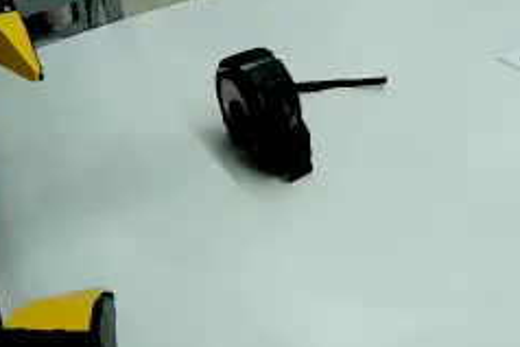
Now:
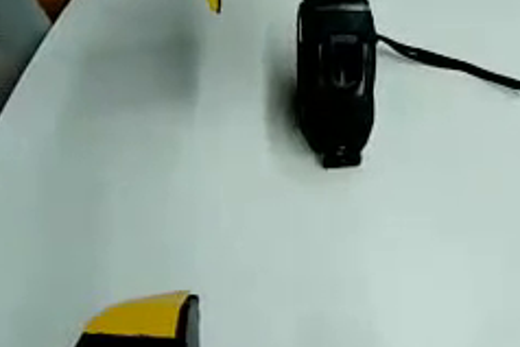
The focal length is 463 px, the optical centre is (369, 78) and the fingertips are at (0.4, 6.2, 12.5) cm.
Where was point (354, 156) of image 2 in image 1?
[308, 164]
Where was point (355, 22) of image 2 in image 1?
[276, 68]
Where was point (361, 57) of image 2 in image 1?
[290, 90]
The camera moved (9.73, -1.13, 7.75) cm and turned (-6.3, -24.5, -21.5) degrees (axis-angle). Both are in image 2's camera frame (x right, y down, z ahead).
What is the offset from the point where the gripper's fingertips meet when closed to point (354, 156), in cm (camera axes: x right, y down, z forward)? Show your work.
Same point in image 1: (308, 164)
Lens distortion: small
With the camera's turn undone = (308, 164) rotated by (6.3, 24.5, 21.5) degrees = (487, 123)
Shift in x = 487 - 354 = 133 px
Pixels from centre = 487 - 369 = 118 px
Depth = (focal length × move right - pixels from centre × move ahead) / shift = (463 × 9.73 - 118 × 7.75) / 133 = (4504.99 - 914.5) / 133 = 3590.49 / 133 = 27.0 cm
Right of the camera = (x - centre x) × depth / focal length = (354 - 369) × 27.0 / 463 = -0.9 cm
Down from the camera = (y - centre y) × depth / focal length = (156 - 78) × 27.0 / 463 = 4.5 cm
From the fingertips = (right, down, depth) - fingertips = (-0.9, 4.5, 27.0) - (0.4, 6.2, 12.5) = (-1.3, -1.7, 14.5) cm
Between the fingers? no
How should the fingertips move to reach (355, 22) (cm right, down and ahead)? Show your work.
Same point in image 1: (276, 68)
Lens distortion: small
With the camera's turn undone = (276, 68) rotated by (6.3, 24.5, 21.5) degrees = (493, 20)
Shift in x = 493 - 355 = 138 px
Pixels from centre = 493 - 369 = 124 px
Depth = (focal length × move right - pixels from centre × move ahead) / shift = (463 × 9.73 - 124 × 7.75) / 138 = (4504.99 - 961) / 138 = 3543.99 / 138 = 25.7 cm
Right of the camera = (x - centre x) × depth / focal length = (355 - 369) × 25.7 / 463 = -0.8 cm
Down from the camera = (y - centre y) × depth / focal length = (22 - 78) × 25.7 / 463 = -3.1 cm
From the fingertips = (right, down, depth) - fingertips = (-0.8, -3.1, 25.7) - (0.4, 6.2, 12.5) = (-1.2, -9.3, 13.2) cm
Between the fingers? no
